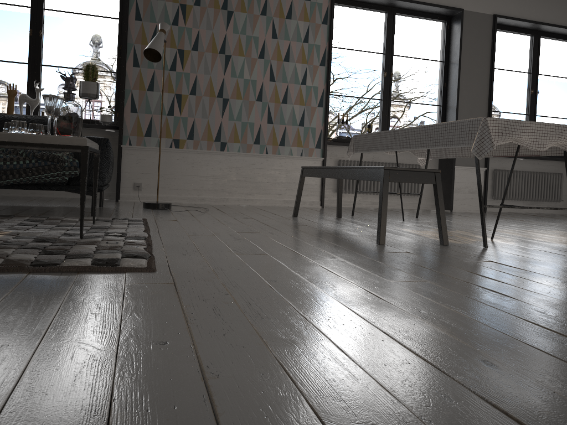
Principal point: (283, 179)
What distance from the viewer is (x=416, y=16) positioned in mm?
6387

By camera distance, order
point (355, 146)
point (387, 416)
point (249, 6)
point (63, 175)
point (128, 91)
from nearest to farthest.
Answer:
1. point (387, 416)
2. point (63, 175)
3. point (355, 146)
4. point (128, 91)
5. point (249, 6)

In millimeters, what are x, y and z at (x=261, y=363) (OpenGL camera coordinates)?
(-44, -369, -980)

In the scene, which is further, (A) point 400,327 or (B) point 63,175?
(B) point 63,175

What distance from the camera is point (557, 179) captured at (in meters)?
7.07

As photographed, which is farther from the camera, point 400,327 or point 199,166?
point 199,166

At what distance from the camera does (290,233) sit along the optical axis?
318 centimetres

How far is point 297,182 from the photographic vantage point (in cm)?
576

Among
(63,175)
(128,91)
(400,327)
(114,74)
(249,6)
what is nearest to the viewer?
(400,327)

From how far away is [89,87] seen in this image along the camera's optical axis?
16.5ft

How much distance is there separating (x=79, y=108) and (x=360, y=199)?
416 centimetres

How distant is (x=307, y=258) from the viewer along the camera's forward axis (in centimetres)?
226

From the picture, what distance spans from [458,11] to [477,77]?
0.88 m

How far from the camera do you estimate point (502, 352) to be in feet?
3.68

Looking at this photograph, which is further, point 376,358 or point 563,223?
point 563,223

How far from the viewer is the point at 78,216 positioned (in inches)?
139

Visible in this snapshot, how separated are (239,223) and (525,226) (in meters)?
2.81

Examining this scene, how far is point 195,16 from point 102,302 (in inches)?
180

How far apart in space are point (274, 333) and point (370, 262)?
1122 mm

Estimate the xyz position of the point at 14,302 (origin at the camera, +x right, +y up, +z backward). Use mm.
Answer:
(-721, -332, -1311)

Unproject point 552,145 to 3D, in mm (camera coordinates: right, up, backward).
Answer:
(1737, 218, -3158)

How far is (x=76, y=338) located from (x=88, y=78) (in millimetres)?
4519

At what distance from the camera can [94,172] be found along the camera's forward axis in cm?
301
